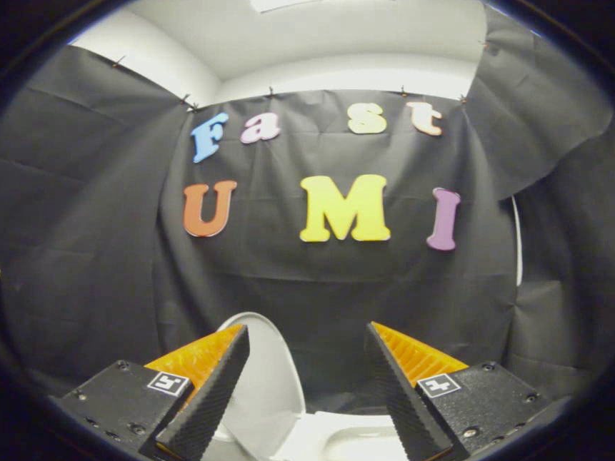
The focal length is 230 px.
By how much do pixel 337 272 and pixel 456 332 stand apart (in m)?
0.688

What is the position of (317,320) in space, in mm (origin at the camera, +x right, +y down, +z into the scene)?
(45, 481, 995)

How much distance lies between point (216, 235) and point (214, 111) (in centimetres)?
104.3

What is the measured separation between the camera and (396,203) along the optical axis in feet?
3.220

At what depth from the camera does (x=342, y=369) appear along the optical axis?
0.934 metres

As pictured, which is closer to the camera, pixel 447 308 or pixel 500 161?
pixel 500 161

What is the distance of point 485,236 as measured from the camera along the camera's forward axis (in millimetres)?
817

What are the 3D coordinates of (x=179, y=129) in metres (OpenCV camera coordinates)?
(-0.900, -0.820, 1.281)

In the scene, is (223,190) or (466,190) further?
(223,190)

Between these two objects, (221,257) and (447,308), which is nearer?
(447,308)

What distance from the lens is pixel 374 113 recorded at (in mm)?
1069

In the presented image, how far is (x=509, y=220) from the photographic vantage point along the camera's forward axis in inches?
30.00

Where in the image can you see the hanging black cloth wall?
[85, 262]

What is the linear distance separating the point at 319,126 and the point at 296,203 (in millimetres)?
525

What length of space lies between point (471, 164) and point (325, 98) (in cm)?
94.8

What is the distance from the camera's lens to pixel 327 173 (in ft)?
3.526

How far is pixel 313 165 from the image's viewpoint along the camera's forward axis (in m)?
1.101

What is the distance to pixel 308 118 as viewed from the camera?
1.179 metres
